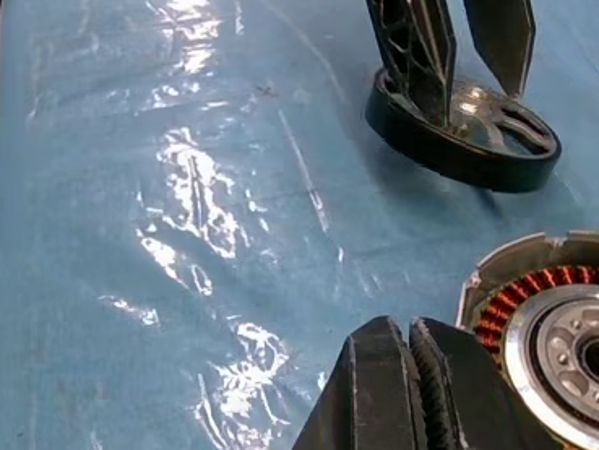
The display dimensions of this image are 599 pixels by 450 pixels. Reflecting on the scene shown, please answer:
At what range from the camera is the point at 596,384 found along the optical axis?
166mm

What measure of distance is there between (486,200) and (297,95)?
0.349 ft

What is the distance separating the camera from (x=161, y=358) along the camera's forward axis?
0.207m

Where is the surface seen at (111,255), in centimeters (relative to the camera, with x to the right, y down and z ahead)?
(-6.9, 1.2, 23.9)

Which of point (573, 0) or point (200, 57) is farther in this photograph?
point (573, 0)

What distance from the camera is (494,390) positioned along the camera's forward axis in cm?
7.4

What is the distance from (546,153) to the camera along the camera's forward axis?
24.9cm

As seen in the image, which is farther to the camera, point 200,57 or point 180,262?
point 200,57

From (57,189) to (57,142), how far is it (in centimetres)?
3.2

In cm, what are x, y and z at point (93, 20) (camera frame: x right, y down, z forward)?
(-11.3, -11.2, 36.4)

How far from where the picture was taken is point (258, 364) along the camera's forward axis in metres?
0.206

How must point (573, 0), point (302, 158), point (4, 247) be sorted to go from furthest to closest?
point (573, 0), point (302, 158), point (4, 247)

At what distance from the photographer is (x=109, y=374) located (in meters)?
0.203

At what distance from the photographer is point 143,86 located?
0.318m

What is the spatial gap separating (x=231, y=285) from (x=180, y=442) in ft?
0.201

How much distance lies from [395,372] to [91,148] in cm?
23.5

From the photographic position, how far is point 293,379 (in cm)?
20.2

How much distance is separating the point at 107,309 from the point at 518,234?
0.158 meters

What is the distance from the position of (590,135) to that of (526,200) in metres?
0.062

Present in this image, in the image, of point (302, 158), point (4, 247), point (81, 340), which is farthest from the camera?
point (302, 158)

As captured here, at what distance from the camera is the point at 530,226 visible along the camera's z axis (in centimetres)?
25.4

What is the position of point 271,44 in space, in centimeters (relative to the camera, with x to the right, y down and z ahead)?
(-1.4, -9.5, 34.8)

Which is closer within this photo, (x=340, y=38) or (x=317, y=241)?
(x=317, y=241)
